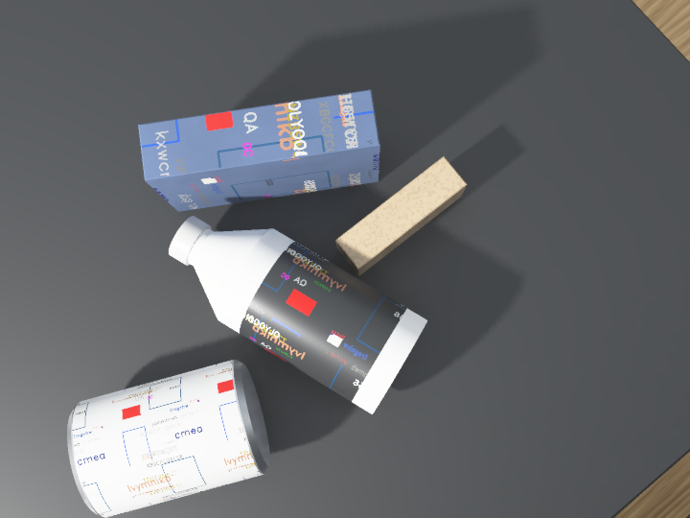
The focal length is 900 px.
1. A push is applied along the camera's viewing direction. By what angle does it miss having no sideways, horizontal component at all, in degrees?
8°
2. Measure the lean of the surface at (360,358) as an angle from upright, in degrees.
75°
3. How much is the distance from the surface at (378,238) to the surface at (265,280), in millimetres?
81 mm
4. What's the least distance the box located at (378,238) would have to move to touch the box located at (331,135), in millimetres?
20 mm
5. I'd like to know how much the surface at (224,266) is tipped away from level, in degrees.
34°
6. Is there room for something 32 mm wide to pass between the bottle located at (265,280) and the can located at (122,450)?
no
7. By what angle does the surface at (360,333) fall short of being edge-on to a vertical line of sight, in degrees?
84°
